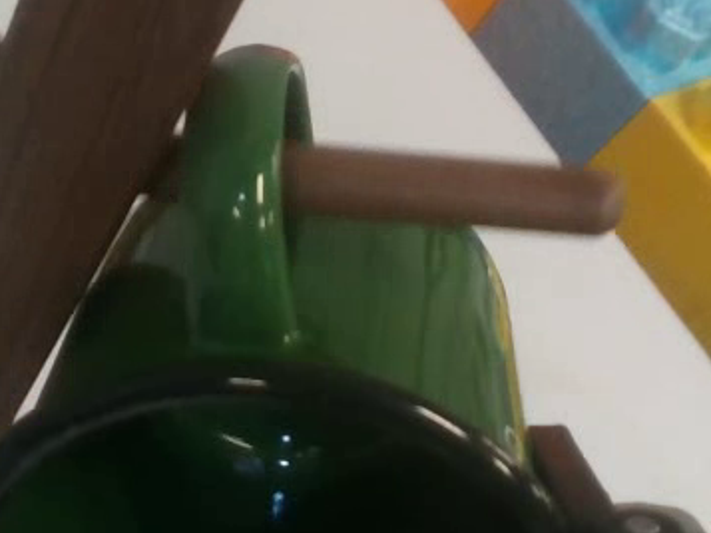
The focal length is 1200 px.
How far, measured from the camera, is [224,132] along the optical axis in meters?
0.152

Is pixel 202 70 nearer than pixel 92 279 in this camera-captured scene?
Yes

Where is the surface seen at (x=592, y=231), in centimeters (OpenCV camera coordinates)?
(3.0, -0.4, 15.6)

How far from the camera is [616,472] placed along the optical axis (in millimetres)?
557

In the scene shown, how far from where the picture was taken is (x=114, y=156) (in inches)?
5.93

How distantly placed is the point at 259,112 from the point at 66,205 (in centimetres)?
2.9

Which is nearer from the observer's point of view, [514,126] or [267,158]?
[267,158]

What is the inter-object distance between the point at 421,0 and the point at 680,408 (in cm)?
26.6

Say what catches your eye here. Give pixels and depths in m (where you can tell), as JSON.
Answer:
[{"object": "brown wooden mug tree", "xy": [88, 120], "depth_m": 0.147}, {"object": "glossy green ceramic mug", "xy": [317, 420]}]

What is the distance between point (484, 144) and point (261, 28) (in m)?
0.133

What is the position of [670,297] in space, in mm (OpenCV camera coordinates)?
(248, 25, 969)

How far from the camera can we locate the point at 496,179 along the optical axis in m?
0.156

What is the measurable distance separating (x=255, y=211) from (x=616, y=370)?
47.3 centimetres

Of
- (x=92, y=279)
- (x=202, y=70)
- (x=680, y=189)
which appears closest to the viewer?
(x=202, y=70)

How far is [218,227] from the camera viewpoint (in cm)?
14.5

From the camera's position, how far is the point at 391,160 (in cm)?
15.9

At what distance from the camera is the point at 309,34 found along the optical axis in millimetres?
622

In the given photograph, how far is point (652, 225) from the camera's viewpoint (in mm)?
969
